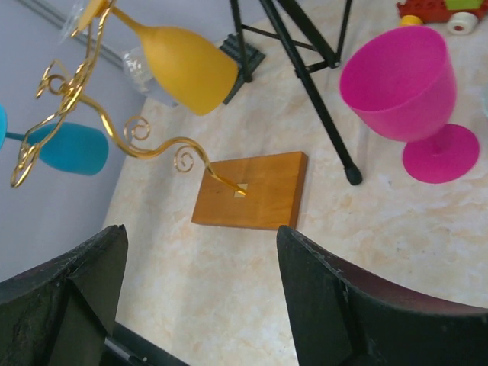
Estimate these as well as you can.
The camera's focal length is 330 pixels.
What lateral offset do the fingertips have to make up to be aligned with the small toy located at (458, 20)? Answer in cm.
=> right 30.7
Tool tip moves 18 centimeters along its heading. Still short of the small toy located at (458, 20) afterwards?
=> Yes.
